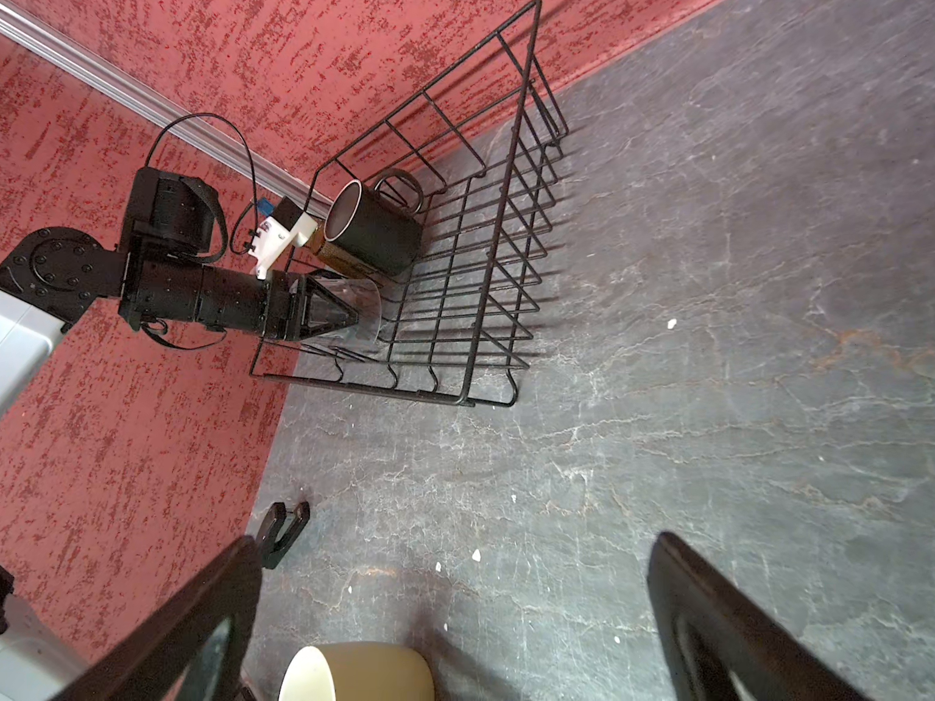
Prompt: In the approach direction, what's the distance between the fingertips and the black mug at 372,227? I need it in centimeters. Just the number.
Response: 43.3

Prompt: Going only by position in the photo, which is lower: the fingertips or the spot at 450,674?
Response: the spot at 450,674

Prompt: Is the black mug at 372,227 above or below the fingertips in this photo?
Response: above

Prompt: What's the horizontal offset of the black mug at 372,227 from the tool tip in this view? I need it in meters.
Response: 0.096 to the left

